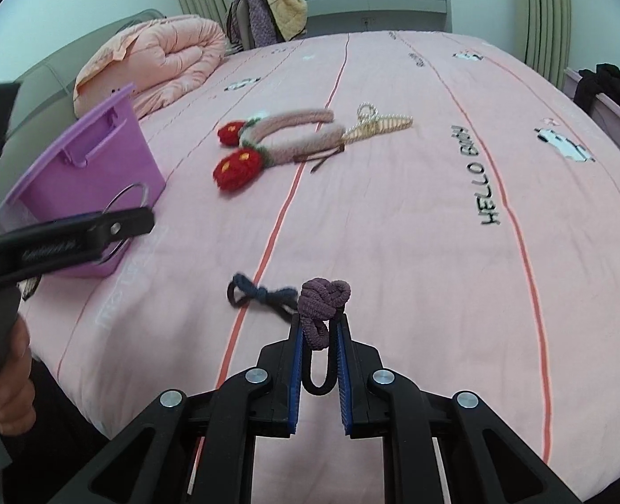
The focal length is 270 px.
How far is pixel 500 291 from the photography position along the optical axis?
180mm

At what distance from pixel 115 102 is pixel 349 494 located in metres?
0.456

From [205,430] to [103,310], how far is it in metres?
0.293

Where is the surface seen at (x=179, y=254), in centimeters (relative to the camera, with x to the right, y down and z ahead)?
(-14.7, 0.2, 28.4)

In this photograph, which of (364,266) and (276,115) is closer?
(364,266)

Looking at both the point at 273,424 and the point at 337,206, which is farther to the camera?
the point at 337,206

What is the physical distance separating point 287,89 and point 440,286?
595 mm

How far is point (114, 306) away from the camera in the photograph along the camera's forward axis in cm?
25.6

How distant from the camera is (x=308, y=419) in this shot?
157 mm

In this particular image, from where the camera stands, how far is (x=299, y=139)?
335mm

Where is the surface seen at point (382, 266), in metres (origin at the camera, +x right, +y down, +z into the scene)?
(0.060, 0.012, 0.220)

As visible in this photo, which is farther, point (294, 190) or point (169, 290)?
point (294, 190)

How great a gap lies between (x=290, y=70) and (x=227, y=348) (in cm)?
85.1

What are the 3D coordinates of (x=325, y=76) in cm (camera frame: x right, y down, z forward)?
(3.6, -45.8, 60.5)

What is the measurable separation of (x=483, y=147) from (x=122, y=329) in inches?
19.23

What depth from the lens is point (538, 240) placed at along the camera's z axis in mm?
196

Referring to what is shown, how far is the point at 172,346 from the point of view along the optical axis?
0.690 feet

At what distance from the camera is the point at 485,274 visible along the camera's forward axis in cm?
19.3

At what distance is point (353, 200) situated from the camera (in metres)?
0.277

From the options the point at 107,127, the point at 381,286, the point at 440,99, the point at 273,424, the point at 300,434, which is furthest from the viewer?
the point at 440,99

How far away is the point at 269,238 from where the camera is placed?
0.268 m

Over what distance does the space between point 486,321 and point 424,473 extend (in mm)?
168

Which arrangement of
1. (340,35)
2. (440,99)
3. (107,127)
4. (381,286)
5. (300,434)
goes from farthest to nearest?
(340,35) → (440,99) → (107,127) → (381,286) → (300,434)
